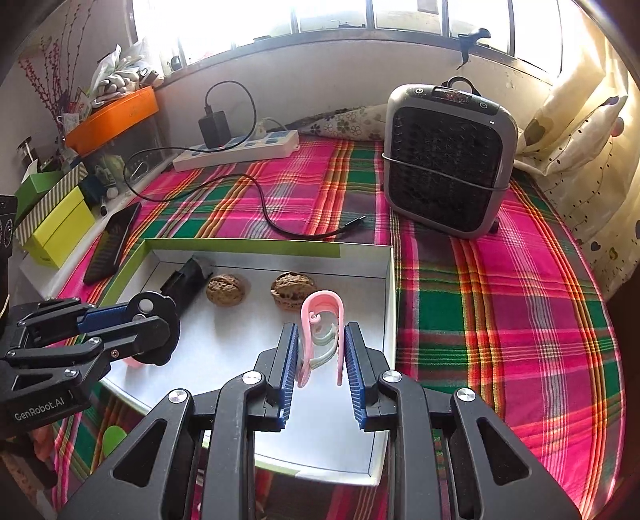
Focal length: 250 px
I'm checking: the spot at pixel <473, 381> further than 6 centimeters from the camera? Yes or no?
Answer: yes
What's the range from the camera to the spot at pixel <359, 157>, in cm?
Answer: roughly 34.6 centimeters
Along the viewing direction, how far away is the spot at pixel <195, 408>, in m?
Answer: roughly 0.064 meters
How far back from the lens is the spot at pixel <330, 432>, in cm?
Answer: roughly 12.0 centimeters
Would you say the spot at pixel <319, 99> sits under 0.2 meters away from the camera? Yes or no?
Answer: no
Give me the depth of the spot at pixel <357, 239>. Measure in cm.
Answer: roughly 22.2 centimeters
